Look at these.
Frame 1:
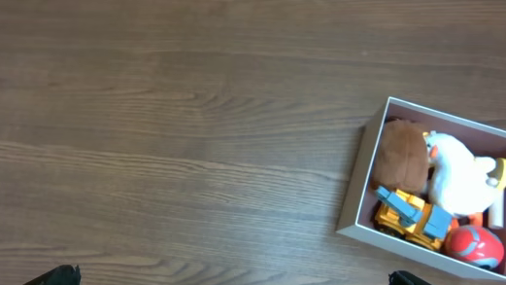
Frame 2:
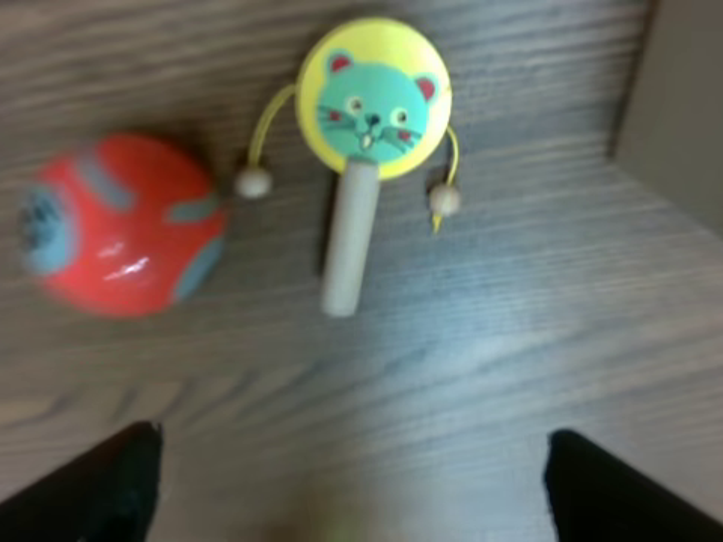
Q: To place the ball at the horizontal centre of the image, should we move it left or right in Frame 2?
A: right
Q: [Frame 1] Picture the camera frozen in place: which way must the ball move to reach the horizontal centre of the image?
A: left
